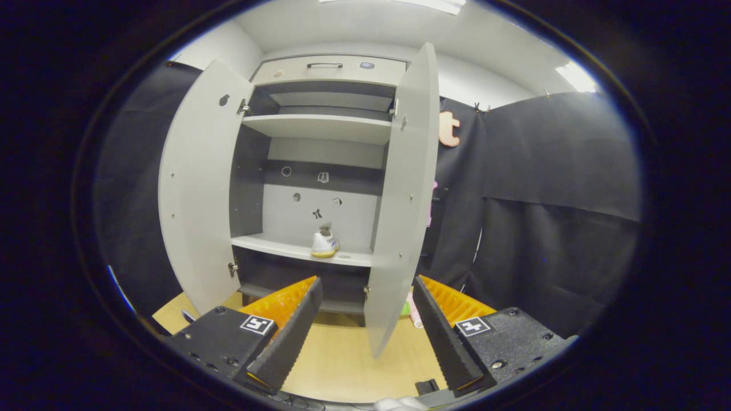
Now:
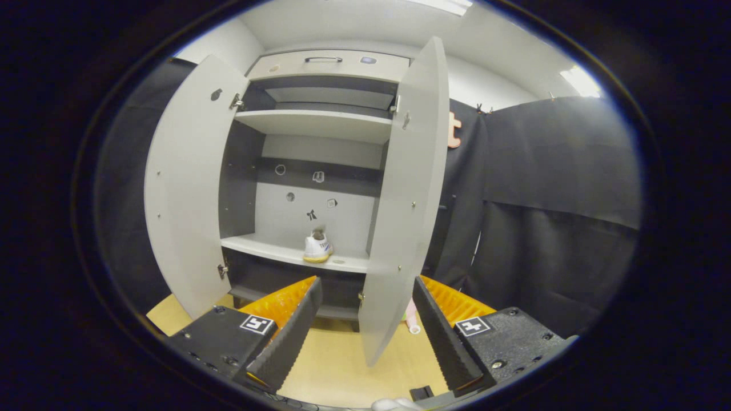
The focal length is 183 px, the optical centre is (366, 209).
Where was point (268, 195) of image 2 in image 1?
[275, 196]
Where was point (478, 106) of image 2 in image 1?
[476, 105]
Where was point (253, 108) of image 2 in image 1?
[259, 112]
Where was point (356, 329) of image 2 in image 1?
[362, 322]
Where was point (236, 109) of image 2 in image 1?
[243, 114]
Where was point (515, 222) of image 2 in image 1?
[515, 218]
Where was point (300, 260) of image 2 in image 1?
[308, 256]
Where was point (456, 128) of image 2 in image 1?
[454, 127]
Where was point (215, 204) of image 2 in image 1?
[225, 204]
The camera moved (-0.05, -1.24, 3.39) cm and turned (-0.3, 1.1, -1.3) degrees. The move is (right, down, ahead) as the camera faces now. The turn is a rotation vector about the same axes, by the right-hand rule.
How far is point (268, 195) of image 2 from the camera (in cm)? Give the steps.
Match in image 1: (275, 196)
Lens distortion: too large to triangulate
Depth by eye ≈ 68.3 cm
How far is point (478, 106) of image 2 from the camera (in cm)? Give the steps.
Match in image 1: (476, 105)
Lens distortion: too large to triangulate
Depth by eye ≈ 99.2 cm
